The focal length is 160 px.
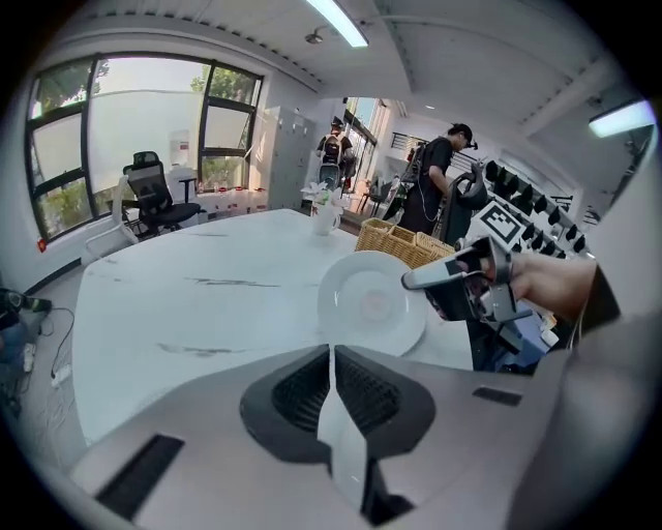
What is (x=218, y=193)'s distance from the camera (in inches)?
81.51

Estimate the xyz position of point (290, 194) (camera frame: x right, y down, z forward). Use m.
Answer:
(-0.771, -1.431, 2.821)

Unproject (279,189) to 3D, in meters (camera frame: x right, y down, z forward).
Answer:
(-0.908, -1.411, 2.590)

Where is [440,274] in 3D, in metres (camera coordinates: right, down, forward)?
(0.134, 0.009, 0.166)

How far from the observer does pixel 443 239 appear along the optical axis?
50.8cm

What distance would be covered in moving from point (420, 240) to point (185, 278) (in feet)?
1.601

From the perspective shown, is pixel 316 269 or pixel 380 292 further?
pixel 316 269

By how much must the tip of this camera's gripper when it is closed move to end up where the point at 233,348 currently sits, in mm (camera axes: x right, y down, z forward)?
(-120, 41, 42)

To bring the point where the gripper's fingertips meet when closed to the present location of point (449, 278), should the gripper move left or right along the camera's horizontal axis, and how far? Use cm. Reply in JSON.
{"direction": "right", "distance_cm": 13.5}

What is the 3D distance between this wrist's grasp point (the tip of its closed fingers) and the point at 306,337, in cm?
9.6

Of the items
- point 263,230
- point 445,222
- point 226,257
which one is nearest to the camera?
point 226,257

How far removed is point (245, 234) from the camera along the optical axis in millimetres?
383

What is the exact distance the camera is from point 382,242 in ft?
1.154

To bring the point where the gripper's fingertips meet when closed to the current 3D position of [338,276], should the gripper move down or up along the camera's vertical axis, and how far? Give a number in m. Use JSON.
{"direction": "up", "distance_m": 0.040}

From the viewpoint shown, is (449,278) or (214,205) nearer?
(449,278)

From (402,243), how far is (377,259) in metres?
0.153

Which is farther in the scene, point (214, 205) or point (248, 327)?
point (214, 205)

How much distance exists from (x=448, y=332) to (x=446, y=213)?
439 mm

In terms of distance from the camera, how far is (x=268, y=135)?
6.579 feet

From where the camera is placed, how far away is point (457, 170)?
4.470 m

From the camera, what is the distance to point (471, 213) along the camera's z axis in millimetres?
643

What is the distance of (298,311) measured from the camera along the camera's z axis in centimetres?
22.4

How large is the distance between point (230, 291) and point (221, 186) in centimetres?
319.8

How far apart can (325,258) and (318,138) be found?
134.27 inches

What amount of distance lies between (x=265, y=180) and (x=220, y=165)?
895mm

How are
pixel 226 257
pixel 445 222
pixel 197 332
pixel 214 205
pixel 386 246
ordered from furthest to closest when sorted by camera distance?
1. pixel 214 205
2. pixel 445 222
3. pixel 386 246
4. pixel 226 257
5. pixel 197 332

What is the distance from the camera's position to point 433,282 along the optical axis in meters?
0.171
